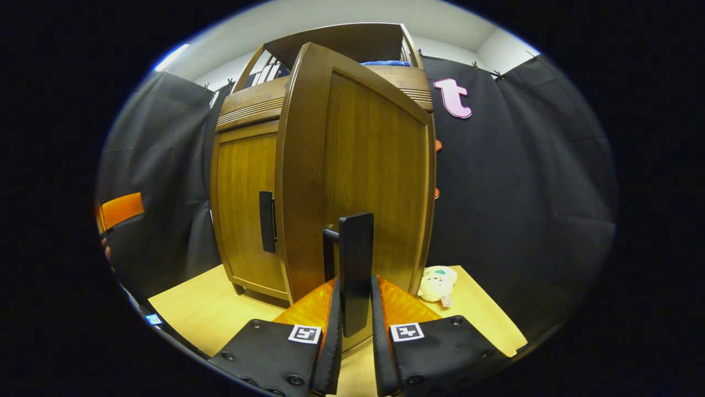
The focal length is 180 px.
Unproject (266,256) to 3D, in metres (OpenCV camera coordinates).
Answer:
(-0.217, 0.152, 0.387)

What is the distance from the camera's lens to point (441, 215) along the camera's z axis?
750 millimetres

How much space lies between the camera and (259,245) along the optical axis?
38.5 centimetres

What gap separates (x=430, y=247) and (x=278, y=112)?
859 millimetres

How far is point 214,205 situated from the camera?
1.260 ft

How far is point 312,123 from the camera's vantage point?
0.424 feet

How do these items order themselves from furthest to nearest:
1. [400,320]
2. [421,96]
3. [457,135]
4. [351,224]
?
[457,135]
[421,96]
[351,224]
[400,320]

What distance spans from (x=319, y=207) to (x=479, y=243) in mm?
927

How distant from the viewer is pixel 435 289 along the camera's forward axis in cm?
43.4

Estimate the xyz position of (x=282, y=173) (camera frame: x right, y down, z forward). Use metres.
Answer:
(-0.051, -0.024, 0.118)

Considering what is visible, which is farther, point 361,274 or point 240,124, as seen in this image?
point 240,124

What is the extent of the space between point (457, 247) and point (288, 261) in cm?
87.5

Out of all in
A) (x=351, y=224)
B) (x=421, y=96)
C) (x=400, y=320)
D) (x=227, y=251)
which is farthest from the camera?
(x=227, y=251)

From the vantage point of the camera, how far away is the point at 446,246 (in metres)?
0.76

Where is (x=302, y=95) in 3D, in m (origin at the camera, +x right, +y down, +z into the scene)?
(-0.042, -0.101, 0.116)

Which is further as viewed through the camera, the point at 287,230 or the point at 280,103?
the point at 280,103

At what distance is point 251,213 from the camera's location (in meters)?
0.38

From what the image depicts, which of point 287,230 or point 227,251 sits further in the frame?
point 227,251

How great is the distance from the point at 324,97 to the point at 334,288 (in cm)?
18.3

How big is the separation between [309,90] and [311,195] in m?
0.10

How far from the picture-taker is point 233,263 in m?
0.42

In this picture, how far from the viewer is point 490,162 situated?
0.67 metres

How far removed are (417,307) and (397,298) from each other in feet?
0.06
